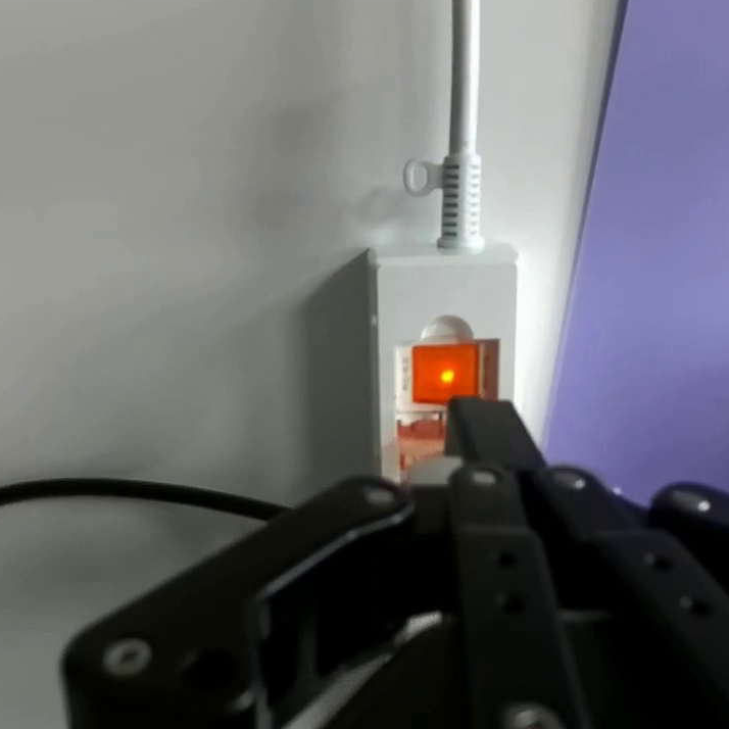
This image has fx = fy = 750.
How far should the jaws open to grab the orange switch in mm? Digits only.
21
